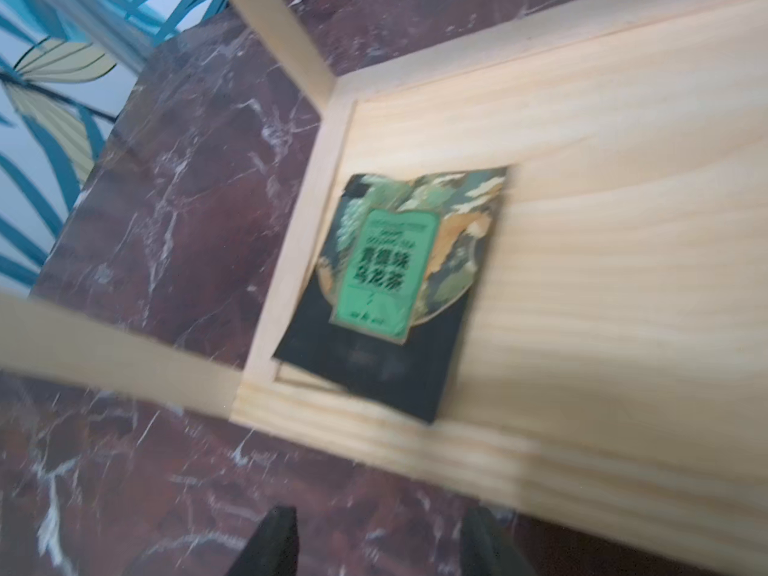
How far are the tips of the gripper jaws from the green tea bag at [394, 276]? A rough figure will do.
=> About 0.09 m.
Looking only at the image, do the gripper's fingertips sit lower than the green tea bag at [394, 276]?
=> Yes.
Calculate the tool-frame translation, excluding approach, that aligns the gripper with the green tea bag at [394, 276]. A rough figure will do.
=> Right 0.01 m / up 0.02 m.
